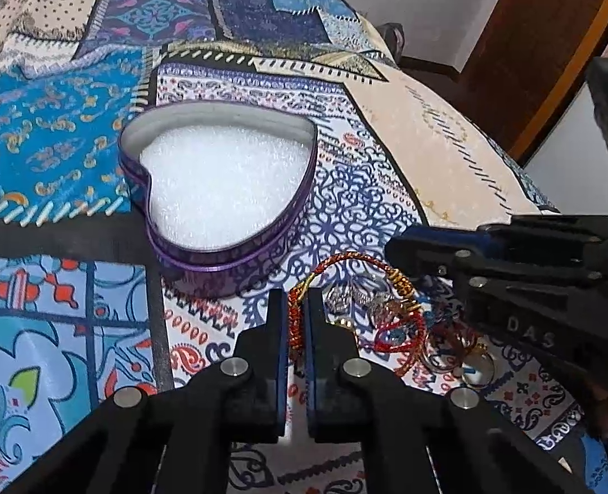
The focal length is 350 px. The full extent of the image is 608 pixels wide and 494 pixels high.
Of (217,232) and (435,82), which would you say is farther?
(435,82)

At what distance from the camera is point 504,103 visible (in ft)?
5.185

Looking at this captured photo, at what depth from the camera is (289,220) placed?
0.142 meters

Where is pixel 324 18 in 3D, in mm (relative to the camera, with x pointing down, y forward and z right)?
(-439, 562, 43)

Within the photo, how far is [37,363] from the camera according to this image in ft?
0.325

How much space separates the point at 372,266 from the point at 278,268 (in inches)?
1.92

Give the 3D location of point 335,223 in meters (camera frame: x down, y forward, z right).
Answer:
(-0.013, 0.187, 0.017)

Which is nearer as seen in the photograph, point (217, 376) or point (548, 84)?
point (217, 376)

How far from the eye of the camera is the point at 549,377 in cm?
13.3

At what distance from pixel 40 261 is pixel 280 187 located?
118mm

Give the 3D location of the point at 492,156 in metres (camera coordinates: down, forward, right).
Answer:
(-0.091, 0.316, 0.199)

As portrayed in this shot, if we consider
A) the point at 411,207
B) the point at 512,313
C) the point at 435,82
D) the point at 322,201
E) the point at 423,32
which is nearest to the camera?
the point at 512,313

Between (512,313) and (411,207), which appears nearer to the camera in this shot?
(512,313)

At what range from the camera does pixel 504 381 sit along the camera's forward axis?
0.453 ft

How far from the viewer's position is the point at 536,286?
10.5 cm

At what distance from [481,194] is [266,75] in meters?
0.209

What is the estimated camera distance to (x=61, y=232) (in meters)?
0.138

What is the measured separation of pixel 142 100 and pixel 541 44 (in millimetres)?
1951

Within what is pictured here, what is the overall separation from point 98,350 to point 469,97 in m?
2.271

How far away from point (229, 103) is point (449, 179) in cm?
18.2

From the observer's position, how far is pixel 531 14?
124.6 cm

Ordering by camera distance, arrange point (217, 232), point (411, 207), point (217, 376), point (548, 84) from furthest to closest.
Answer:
point (548, 84), point (411, 207), point (217, 232), point (217, 376)

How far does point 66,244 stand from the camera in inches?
5.32
